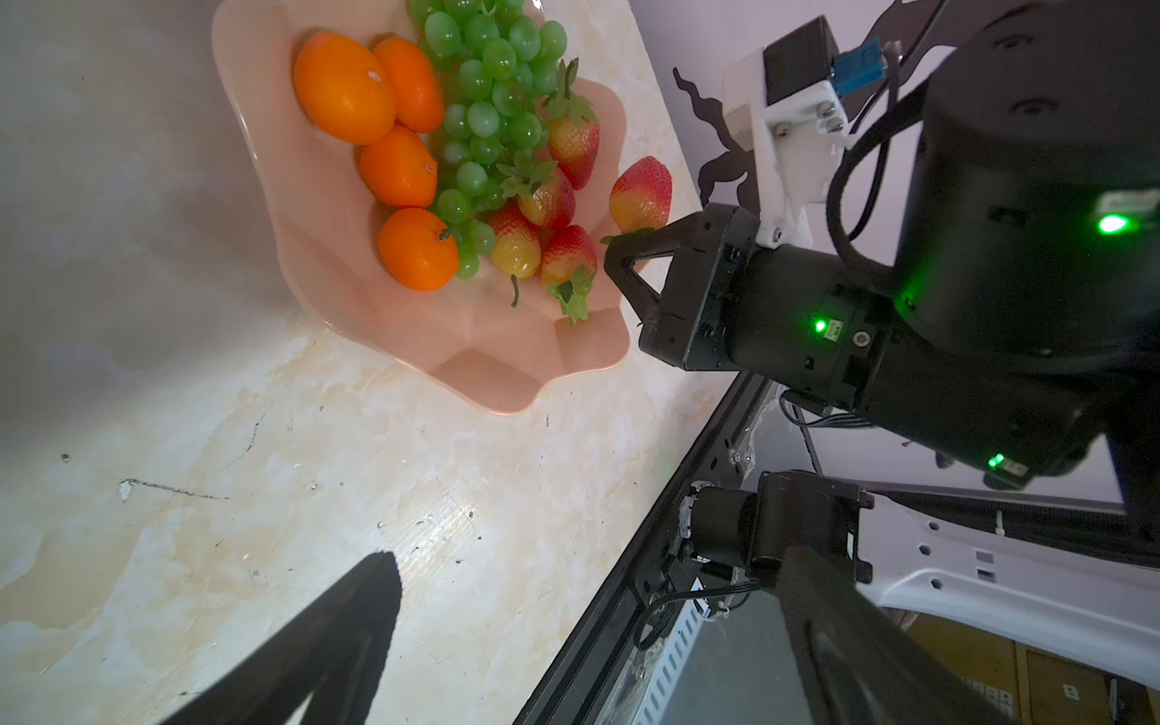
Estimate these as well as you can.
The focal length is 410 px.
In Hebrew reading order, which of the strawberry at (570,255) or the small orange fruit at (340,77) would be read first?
The strawberry.

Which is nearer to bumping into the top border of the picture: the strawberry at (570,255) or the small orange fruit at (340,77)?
The small orange fruit.

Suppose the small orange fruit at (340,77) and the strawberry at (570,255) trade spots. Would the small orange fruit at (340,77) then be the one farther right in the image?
Yes.

